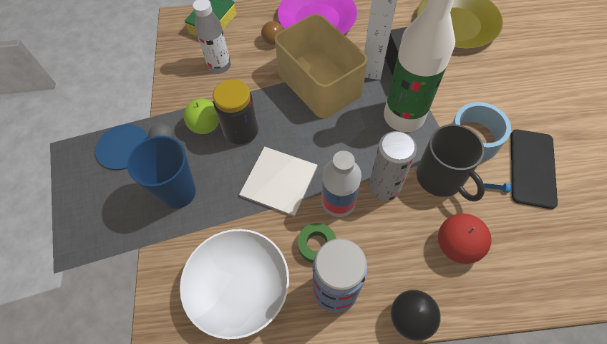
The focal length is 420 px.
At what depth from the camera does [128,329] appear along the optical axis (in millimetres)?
1431

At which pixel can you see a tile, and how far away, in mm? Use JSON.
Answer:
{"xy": [278, 181], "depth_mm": 704}

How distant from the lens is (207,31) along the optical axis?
2.415ft

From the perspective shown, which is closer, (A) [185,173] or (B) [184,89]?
(A) [185,173]

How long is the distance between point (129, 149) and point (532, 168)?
701 millimetres

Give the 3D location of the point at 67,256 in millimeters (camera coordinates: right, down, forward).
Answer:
(-373, 134, 658)

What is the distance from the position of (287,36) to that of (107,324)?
121.5 centimetres

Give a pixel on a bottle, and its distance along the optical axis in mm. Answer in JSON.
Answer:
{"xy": [211, 37], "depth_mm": 747}

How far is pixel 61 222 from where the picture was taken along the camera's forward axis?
68.6cm

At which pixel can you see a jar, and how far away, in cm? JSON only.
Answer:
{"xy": [235, 111], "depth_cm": 66.2}

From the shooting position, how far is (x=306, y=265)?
64.3 centimetres

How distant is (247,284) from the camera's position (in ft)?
2.060

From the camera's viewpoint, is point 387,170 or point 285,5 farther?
point 285,5

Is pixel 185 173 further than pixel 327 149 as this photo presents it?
No

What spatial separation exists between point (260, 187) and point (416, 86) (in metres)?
0.298

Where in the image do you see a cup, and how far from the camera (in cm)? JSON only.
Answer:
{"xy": [161, 167], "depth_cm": 68.1}

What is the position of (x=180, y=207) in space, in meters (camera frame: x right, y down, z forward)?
(-0.204, 0.059, 0.691)

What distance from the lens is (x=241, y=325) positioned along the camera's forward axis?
0.590 m

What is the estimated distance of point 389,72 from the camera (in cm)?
82.0

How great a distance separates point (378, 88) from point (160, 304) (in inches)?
21.14

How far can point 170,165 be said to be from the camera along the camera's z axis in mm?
687
